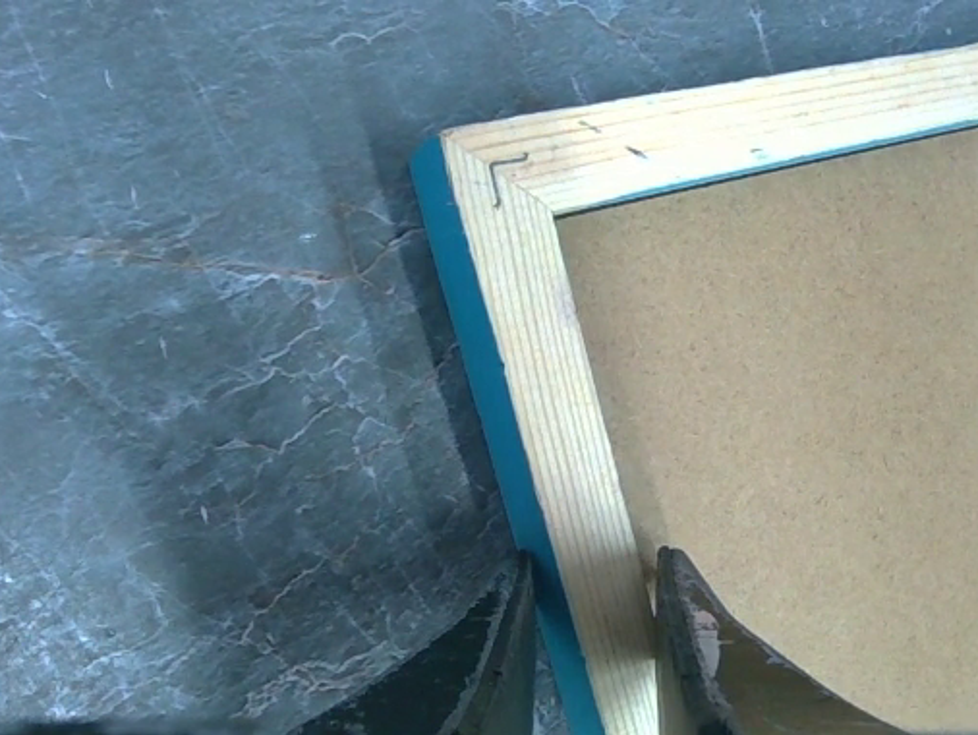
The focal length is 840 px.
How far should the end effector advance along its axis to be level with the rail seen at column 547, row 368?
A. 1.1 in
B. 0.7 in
B
